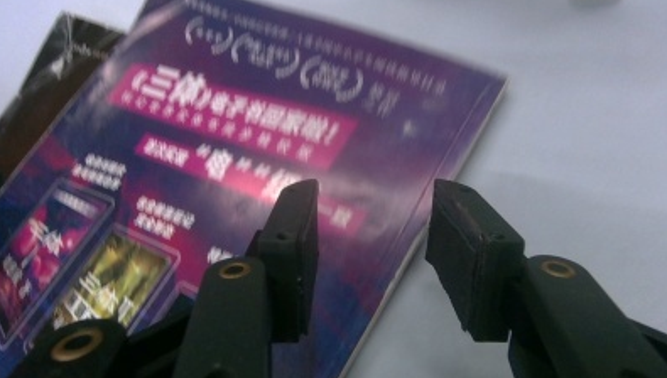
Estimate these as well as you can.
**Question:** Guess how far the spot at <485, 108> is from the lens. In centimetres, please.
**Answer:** I'd say 13.0 centimetres.

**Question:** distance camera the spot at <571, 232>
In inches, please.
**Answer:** Its depth is about 4.6 inches.

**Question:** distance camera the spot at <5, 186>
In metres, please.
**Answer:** It's roughly 0.185 metres from the lens.

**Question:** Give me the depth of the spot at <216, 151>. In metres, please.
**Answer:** Roughly 0.153 metres.

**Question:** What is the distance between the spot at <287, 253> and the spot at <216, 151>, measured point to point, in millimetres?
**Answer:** Around 94 millimetres, point to point.

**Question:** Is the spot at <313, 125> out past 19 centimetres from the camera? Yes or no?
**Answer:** No

